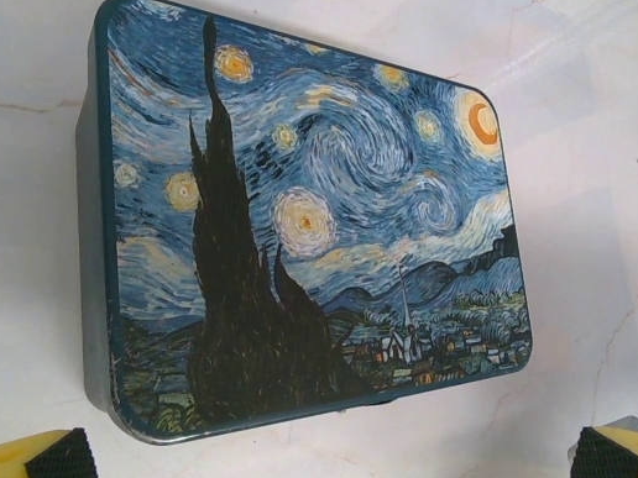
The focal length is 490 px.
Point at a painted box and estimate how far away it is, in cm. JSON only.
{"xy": [309, 213], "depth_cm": 16.1}
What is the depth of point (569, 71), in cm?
42.9
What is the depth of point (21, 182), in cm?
18.2
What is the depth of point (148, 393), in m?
0.124
